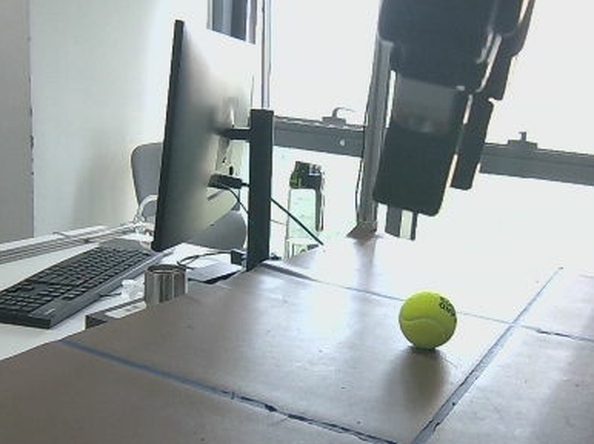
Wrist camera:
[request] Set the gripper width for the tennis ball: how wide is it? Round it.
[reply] About 7 centimeters.
